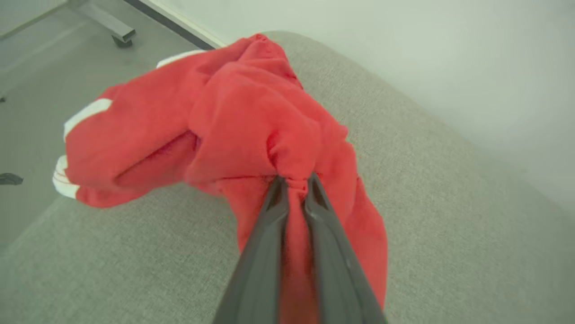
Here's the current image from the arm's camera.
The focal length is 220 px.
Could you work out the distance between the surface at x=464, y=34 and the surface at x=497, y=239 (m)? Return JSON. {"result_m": 0.291}
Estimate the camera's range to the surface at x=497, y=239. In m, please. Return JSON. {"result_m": 0.205}
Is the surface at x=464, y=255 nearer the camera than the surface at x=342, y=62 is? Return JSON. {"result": true}
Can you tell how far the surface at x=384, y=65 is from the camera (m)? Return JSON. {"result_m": 0.413}
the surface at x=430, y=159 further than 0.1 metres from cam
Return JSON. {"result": true}
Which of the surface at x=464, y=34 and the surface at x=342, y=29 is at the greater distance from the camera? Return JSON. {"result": "surface at x=342, y=29"}
